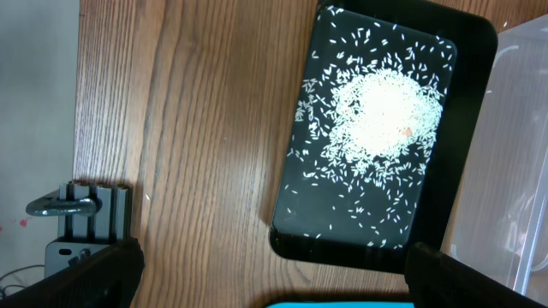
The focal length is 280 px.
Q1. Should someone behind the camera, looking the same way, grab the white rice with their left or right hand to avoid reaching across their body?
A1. Right

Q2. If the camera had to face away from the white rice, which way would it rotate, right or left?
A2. Left

